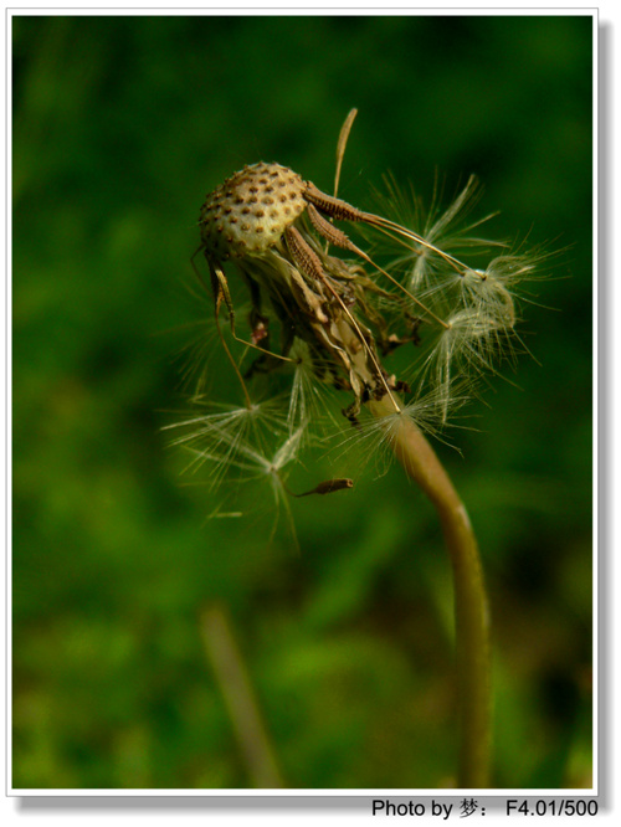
| the spot at pixel 427,335 depth estimate | 3.4in |
| depth reading for the curved green stem at 465,596 | 3.3in |
| depth to the spot at pixel 252,194 | 2.9in |
| camera range to the spot at pixel 363,426 | 3.2in |
| depth reading for the spot at pixel 457,544 | 3.3in |
| distance the curved green stem at 465,596 to the spot at pixel 427,335 | 0.8in |
| the spot at pixel 457,544 distance from the spot at pixel 363,426 | 0.4in |
